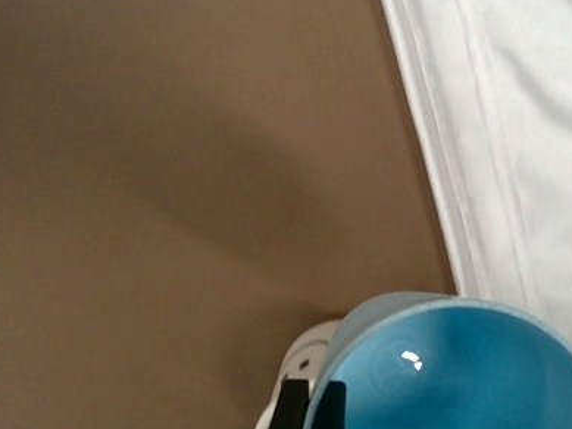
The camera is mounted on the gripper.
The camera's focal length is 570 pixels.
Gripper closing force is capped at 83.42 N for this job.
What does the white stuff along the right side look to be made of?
It looks like fabric, with a stitched hem along its edge.
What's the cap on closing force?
83.42 N
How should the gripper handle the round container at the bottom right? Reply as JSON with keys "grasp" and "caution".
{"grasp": "pinch the rim with one finger inside and one outside", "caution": "close gently and keep it upright"}
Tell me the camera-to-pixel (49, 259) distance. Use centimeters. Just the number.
34.7
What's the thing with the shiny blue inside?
A cup or mug
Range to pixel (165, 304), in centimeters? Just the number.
35.0
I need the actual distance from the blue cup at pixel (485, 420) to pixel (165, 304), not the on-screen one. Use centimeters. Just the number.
21.3
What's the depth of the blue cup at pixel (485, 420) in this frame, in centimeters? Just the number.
19.0
